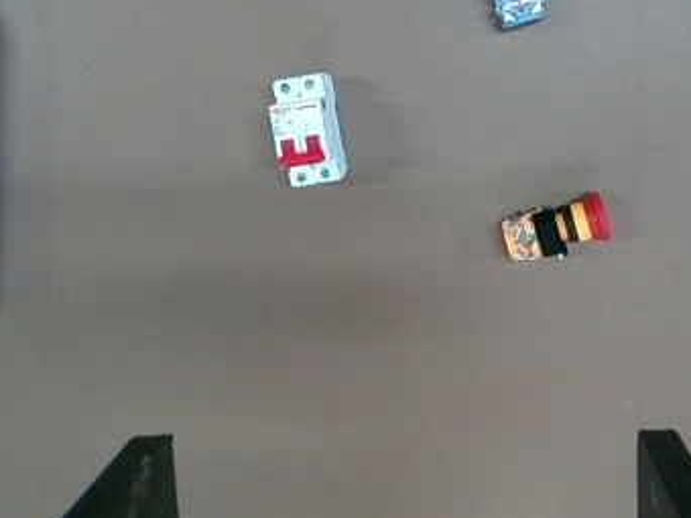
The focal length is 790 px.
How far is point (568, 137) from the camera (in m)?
0.599
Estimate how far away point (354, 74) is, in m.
0.597
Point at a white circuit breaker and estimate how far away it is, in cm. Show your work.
Location: (305, 124)
Edge pixels: (297, 78), (315, 184)
Apparent size = √((315 - 297)² + (184 - 78)²) = 108 px
True size ≈ 7.6 cm
Distance = focal length · true size / apparent size = 790 · 7.6 / 108 = 55.6 cm
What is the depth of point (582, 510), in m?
0.633
